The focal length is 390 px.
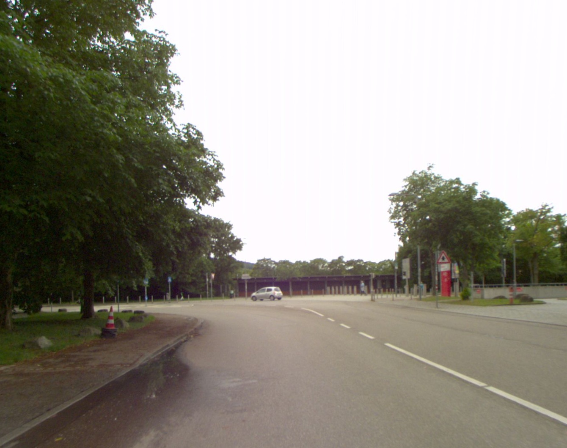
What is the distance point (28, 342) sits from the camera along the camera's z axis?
417 inches

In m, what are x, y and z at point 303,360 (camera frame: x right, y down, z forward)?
(0.47, 3.17, 8.58)

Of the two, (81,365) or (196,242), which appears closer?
(81,365)

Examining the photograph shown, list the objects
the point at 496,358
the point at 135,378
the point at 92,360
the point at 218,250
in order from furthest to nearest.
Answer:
1. the point at 218,250
2. the point at 92,360
3. the point at 496,358
4. the point at 135,378

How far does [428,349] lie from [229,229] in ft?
190

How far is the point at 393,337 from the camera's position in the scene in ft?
37.8

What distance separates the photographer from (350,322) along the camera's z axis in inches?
645

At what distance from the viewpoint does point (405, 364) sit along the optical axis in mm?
7754

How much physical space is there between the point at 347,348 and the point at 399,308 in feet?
48.3

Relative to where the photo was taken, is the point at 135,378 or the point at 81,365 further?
the point at 81,365

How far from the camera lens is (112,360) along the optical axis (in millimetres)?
8839

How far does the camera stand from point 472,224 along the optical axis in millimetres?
23799

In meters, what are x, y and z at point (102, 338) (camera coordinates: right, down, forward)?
(-5.91, 3.71, 11.90)

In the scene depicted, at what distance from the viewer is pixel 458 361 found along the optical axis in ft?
25.1

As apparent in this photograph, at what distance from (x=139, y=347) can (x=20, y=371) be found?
3.69m

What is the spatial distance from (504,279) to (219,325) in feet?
199

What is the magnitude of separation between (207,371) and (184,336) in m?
6.05

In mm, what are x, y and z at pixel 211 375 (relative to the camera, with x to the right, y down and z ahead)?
(-1490, 3101, 7480)

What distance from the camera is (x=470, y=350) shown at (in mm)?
8747

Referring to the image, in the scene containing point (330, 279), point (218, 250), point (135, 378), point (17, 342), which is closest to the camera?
point (135, 378)

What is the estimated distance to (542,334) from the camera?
11.0 meters

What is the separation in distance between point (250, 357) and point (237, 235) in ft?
197
